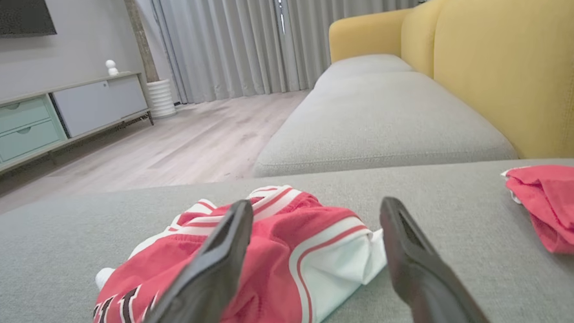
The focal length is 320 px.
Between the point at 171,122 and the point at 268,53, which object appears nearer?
the point at 171,122

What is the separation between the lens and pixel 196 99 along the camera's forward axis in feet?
13.171

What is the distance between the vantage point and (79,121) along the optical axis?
2322 millimetres

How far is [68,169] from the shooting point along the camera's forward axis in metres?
2.127

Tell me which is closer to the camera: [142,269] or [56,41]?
[142,269]

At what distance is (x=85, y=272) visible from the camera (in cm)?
32.6

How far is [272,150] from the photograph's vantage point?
28.38 inches

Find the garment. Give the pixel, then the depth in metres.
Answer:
(260, 267), 0.195 metres

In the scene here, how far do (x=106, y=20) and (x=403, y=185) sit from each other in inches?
136.06

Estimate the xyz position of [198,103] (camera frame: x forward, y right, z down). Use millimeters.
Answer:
(3971, -1055, -695)

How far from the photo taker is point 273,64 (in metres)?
3.675

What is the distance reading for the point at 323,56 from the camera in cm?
352.4

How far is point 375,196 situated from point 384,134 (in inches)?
12.97

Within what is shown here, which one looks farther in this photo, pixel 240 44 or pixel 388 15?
pixel 240 44

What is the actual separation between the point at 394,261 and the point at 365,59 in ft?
7.584

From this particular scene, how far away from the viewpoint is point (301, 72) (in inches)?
142.92

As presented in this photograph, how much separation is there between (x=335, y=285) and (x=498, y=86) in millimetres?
707

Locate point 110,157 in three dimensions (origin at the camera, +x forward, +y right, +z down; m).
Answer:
(2.237, -1.180, -0.020)
